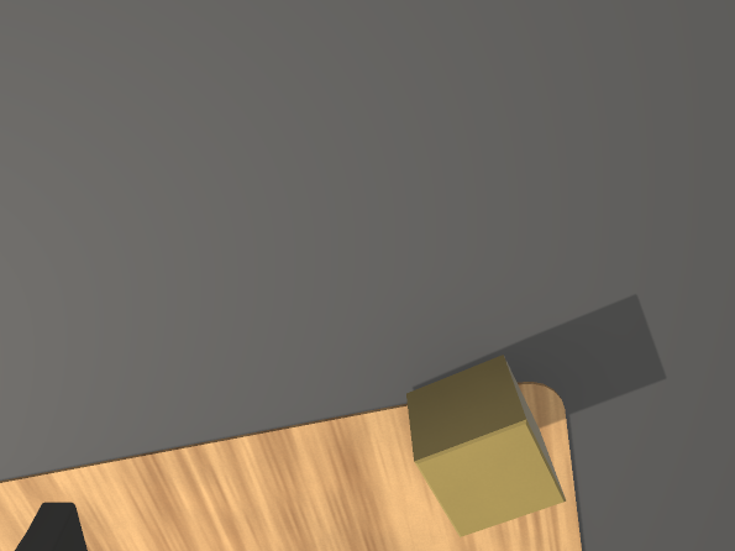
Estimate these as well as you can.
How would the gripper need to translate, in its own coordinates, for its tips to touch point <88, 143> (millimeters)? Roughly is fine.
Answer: left: 88 millimeters, then up: 29 millimeters, then forward: 121 millimeters
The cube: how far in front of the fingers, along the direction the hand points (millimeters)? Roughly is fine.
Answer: 82 millimeters
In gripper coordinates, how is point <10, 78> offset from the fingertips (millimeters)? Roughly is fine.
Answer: left: 107 millimeters, then up: 48 millimeters, then forward: 121 millimeters
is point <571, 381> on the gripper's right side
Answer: yes
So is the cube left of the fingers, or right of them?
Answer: right
